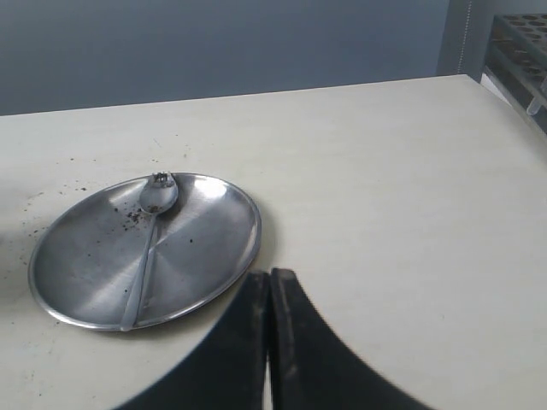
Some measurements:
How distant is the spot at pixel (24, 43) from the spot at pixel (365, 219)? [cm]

71.6 centimetres.

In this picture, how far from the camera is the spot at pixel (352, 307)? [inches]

13.0 inches.

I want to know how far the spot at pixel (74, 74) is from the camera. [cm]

81.5 centimetres.

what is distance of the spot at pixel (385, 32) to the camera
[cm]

83.8 centimetres.

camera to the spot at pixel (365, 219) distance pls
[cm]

41.5 centimetres.

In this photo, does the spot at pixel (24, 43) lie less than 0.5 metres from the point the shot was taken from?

No.

